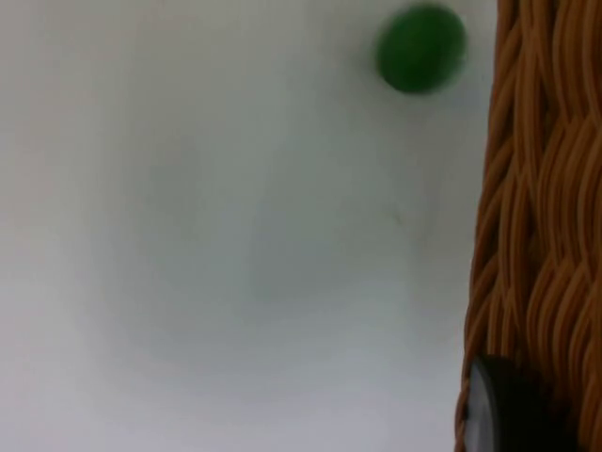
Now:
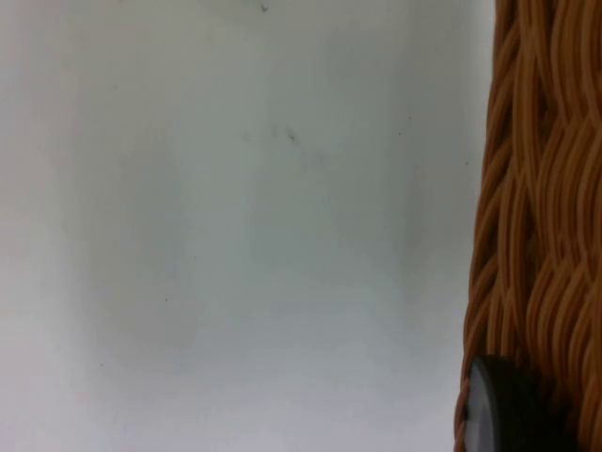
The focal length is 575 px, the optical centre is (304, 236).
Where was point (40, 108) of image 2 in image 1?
[212, 174]
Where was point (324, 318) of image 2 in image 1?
[401, 393]
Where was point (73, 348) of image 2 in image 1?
[195, 385]
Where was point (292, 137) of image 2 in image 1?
[402, 227]
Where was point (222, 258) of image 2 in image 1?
[327, 324]
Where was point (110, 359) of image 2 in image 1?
[222, 400]
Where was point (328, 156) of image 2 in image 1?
[429, 247]
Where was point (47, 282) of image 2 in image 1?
[187, 323]
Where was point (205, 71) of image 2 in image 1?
[344, 160]
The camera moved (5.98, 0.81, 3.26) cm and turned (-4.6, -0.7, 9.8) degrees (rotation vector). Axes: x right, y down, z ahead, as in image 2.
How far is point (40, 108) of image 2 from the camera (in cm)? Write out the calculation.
In image 1: (212, 174)
Lens distortion: small
With the camera's turn undone = (212, 174) rotated by (4.6, 0.7, -9.8) degrees = (205, 143)
Disparity in x = 205 - 40 = 165 px
Pixels from centre = 205 - 304 = -99 px
Depth = (focal length · move right - pixels from centre · move ahead) / disparity = (575 · 5.98 - (-99) · 3.26) / 165 = (3438.5 - (-322.74)) / 165 = 3761.24 / 165 = 22.8 cm
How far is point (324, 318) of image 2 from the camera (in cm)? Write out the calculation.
In image 1: (401, 393)
Lens distortion: small
With the camera's turn undone = (401, 393) rotated by (4.6, 0.7, -9.8) degrees = (428, 326)
Disparity in x = 428 - 324 = 104 px
Pixels from centre = 428 - 304 = 124 px
Depth = (focal length · move right - pixels from centre · move ahead) / disparity = (575 · 5.98 - 124 · 3.26) / 104 = (3438.5 - 404.24) / 104 = 3034.26 / 104 = 29.2 cm
